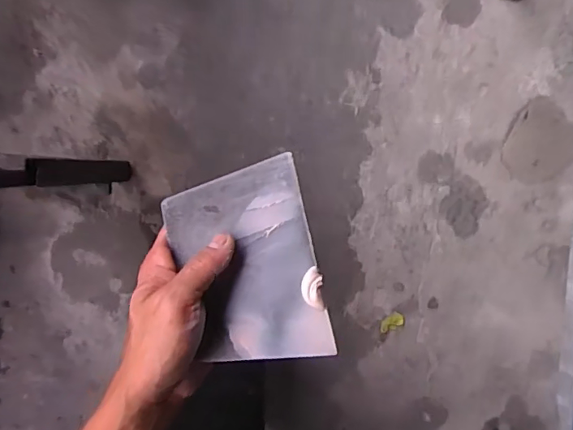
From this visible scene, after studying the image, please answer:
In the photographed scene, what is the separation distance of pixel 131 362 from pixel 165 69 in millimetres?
1026

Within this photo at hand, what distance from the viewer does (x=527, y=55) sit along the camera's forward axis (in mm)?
1265

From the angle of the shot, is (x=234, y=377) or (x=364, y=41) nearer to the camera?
(x=234, y=377)

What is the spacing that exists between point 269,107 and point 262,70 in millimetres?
92

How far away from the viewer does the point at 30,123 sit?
123.1 centimetres

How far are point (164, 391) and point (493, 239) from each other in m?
1.171

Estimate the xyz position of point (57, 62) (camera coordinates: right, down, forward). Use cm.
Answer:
(-54.6, -36.5, 121.8)

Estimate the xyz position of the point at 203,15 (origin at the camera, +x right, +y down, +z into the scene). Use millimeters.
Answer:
(-195, -470, 1201)

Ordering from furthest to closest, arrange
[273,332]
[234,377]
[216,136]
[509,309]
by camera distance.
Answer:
[509,309]
[216,136]
[234,377]
[273,332]

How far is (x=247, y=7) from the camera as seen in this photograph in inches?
48.06

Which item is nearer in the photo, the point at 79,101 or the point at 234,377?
the point at 234,377

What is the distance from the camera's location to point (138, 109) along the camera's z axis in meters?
1.233

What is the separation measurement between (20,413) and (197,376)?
4.143ft

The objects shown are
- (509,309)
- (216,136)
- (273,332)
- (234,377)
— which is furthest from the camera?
(509,309)

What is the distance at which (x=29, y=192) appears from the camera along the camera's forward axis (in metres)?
1.252

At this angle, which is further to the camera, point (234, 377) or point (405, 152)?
point (405, 152)

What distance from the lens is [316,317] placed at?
0.354 meters

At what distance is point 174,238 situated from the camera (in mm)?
351

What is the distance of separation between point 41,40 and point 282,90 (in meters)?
0.563

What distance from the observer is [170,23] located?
3.925ft

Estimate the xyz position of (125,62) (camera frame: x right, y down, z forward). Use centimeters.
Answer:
(-38.3, -36.4, 121.7)

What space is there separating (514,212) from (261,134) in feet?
2.230

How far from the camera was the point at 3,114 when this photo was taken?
4.068 ft
